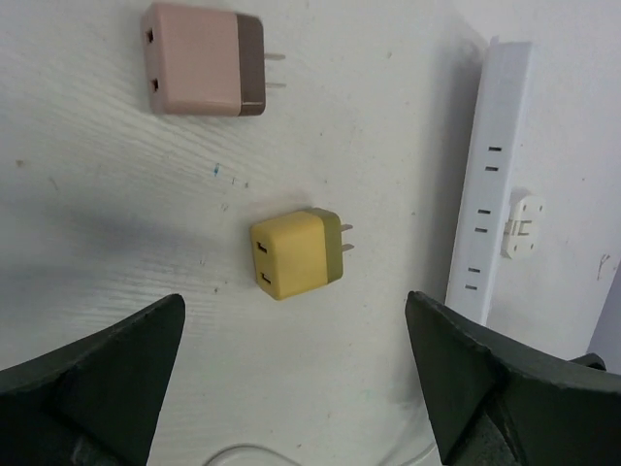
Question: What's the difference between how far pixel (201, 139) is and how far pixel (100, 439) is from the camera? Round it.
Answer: by 9 cm

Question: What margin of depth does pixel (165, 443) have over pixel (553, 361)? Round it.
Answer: 12 cm behind.

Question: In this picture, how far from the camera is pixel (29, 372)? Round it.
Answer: The depth is 8 cm.

